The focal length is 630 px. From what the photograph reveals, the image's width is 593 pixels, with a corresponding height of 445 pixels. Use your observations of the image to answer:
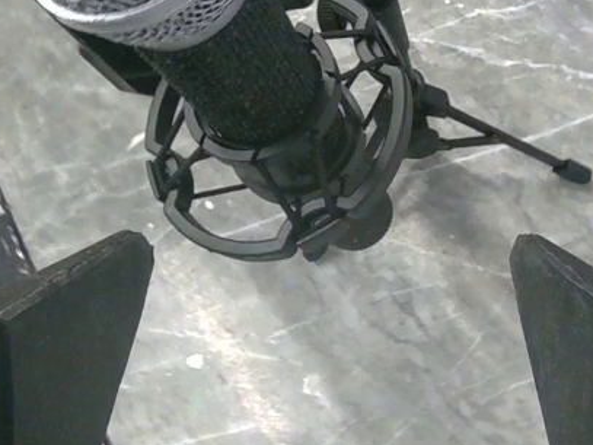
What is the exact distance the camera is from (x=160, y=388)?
1.389 ft

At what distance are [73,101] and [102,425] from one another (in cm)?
44.5

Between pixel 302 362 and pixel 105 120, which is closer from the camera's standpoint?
pixel 302 362

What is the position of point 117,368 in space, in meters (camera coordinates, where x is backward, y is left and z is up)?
(-0.139, 0.037, -0.030)

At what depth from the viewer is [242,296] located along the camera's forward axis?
0.425 meters

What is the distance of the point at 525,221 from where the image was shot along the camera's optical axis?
380mm

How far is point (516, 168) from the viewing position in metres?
0.391

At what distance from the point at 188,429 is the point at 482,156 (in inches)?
9.93

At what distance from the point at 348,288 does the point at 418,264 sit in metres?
0.046

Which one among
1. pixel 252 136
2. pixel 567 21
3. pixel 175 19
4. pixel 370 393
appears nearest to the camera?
pixel 175 19

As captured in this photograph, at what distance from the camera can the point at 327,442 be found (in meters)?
0.378

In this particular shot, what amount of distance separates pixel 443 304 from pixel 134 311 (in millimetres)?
265

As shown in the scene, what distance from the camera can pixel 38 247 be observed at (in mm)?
491

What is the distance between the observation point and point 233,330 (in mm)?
419

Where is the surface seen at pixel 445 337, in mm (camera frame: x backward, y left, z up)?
(-374, -88, -67)

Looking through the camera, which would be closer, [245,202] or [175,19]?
[175,19]

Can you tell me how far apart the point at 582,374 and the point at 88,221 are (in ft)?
1.420

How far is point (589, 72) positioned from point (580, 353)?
34.7 centimetres

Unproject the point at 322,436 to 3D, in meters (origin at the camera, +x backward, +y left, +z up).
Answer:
(-0.380, -0.016, -0.124)

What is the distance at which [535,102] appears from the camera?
15.76 inches

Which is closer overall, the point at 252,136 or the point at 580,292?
the point at 580,292

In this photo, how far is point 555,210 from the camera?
0.375 metres

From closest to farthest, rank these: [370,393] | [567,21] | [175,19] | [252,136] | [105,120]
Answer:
1. [175,19]
2. [252,136]
3. [370,393]
4. [567,21]
5. [105,120]
